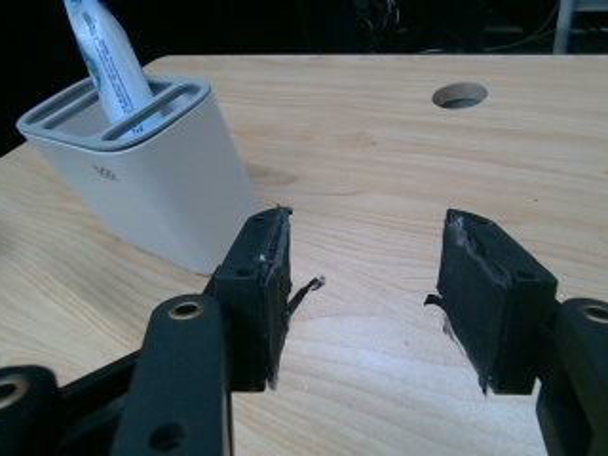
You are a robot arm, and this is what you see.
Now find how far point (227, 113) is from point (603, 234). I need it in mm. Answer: Around 393mm, point to point.
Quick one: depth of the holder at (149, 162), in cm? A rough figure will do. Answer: 23cm, roughly.
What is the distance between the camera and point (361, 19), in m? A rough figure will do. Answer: Point (361, 19) sits about 1.63m away.
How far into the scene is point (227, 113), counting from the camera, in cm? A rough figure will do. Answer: 49cm, roughly.
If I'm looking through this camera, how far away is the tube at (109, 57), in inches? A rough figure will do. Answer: Close to 10in.
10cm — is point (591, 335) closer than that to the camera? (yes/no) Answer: Yes
